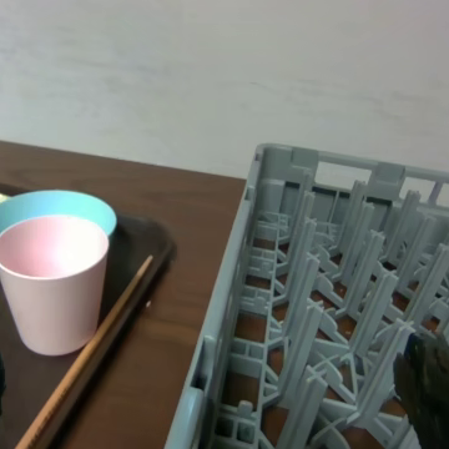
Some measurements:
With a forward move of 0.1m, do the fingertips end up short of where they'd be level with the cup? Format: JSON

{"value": true}

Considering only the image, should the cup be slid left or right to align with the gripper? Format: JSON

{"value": "right"}

